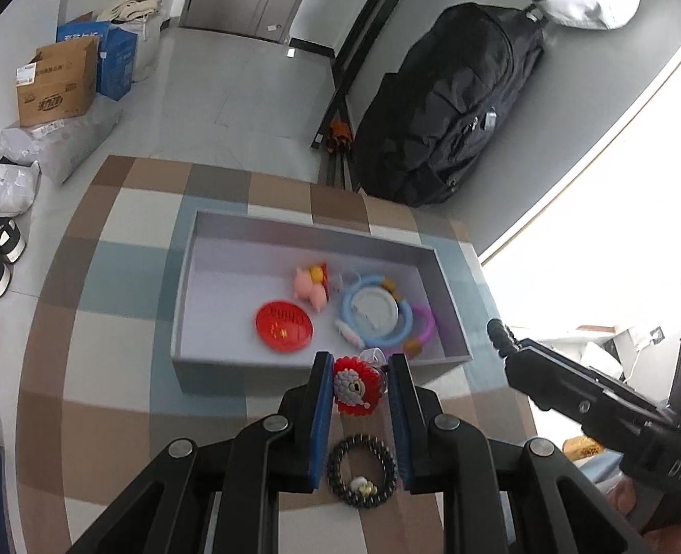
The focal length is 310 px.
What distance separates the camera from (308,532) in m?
0.144

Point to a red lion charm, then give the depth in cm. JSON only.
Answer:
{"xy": [354, 390], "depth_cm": 10.7}

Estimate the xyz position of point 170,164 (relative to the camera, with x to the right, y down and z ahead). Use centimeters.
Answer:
(-17.1, -11.3, 26.7)

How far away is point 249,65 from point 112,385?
6.016 feet

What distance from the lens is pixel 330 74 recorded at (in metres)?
1.758

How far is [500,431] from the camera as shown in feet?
0.780

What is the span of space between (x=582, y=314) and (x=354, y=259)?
103.4cm

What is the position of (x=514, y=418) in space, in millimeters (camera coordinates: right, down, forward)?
(171, 139, 253)

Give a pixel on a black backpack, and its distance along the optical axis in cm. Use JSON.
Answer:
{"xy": [441, 113], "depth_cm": 42.6}

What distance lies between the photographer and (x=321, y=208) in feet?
1.034

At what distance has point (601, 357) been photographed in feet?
3.378

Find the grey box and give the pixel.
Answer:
(236, 357)

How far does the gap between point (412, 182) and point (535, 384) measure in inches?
18.52

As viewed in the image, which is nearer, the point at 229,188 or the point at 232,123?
the point at 229,188

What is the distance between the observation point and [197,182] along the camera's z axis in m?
0.269

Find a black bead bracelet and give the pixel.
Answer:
(362, 472)

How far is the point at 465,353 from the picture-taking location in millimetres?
196

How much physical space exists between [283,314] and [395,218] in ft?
0.629

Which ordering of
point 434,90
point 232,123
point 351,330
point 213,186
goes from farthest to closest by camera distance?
1. point 232,123
2. point 434,90
3. point 213,186
4. point 351,330

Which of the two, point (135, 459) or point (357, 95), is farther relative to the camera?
point (357, 95)

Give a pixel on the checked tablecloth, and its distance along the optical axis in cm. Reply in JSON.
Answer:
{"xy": [120, 428], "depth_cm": 13.7}

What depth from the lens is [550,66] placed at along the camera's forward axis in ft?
1.118
